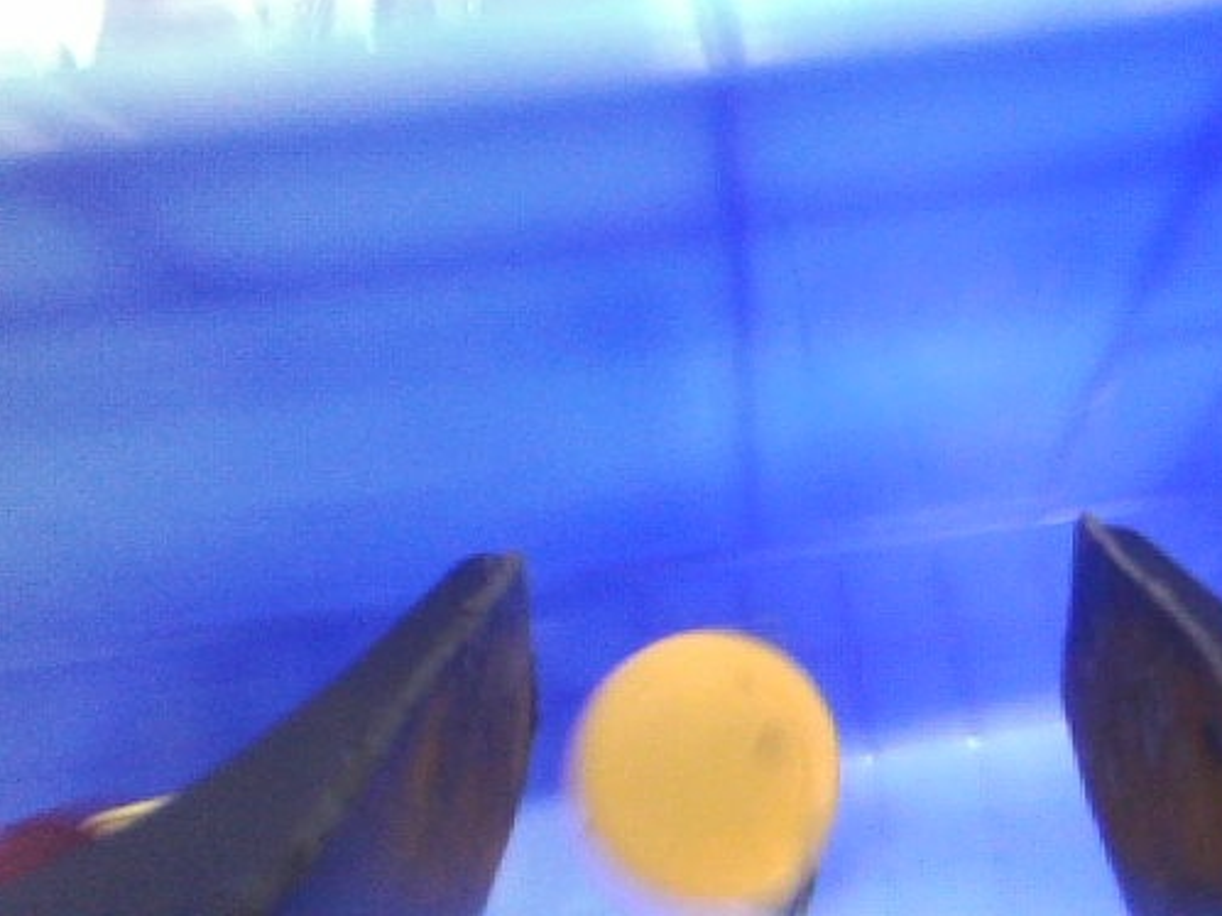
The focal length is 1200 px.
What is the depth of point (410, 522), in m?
0.229
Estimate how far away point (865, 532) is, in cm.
27.0
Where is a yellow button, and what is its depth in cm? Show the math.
Pixel: (708, 750)
Edge pixels: (574, 766), (838, 766)
Span in pixels = 838 − 574 = 264 px
True span ≈ 4.0 cm
Depth = focal length × true span ÷ span in pixels = 1200 × 4.0 ÷ 264 = 18.2 cm
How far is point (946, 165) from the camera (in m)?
0.166
